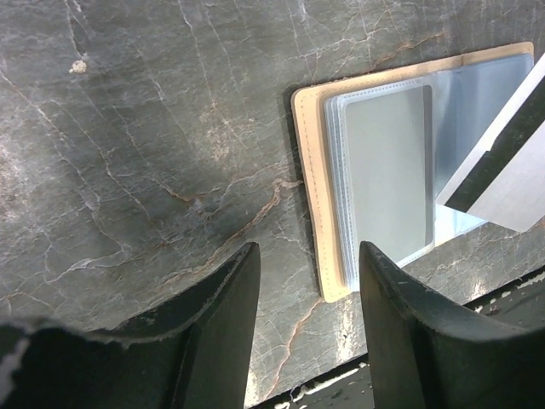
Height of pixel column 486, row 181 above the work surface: 0.033 m
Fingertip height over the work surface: 0.020 m
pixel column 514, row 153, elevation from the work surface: 0.043 m
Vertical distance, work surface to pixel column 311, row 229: 0.000 m
